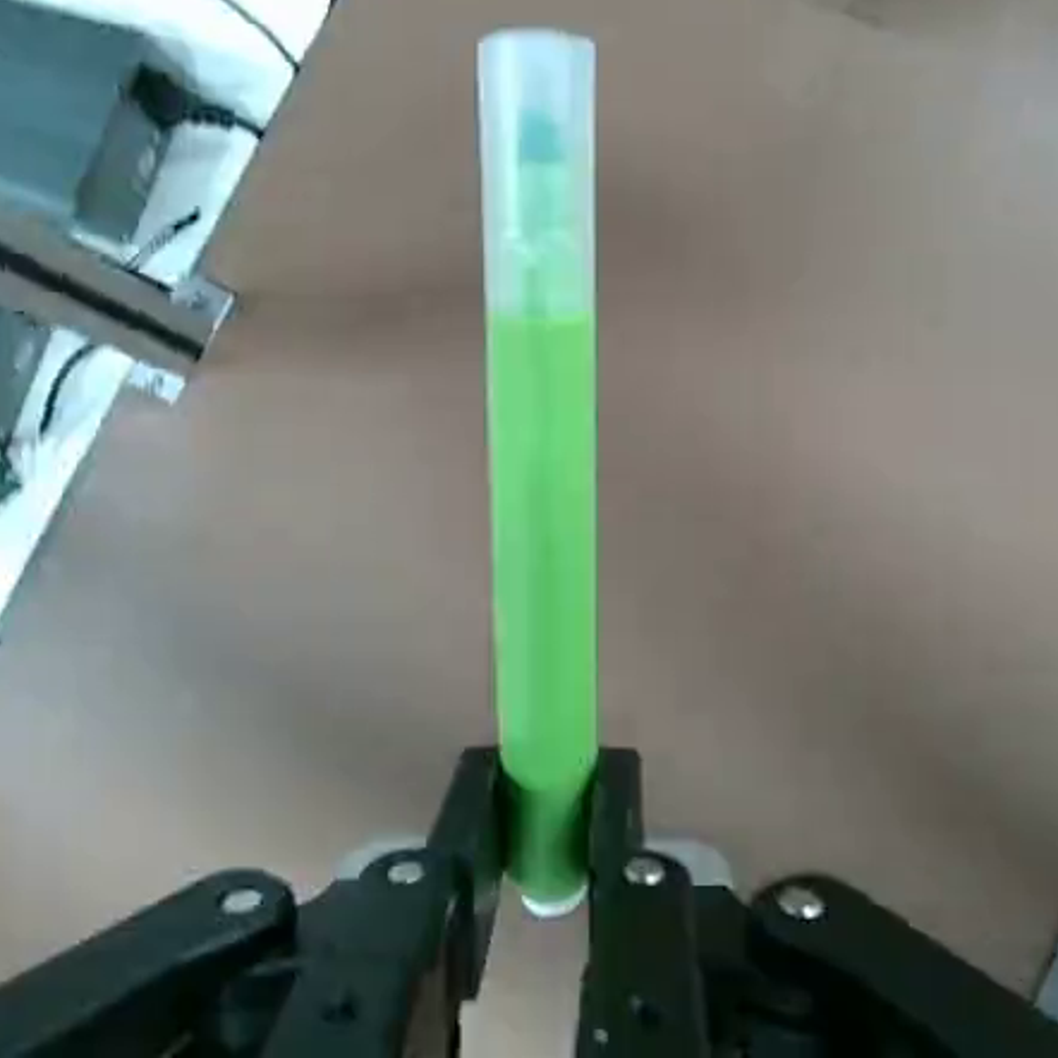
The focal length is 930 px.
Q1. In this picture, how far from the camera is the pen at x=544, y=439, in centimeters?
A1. ~12.6 centimeters.

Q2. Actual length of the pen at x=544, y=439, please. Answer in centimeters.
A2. ~12.7 centimeters.

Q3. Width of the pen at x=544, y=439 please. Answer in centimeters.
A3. ~1.5 centimeters.

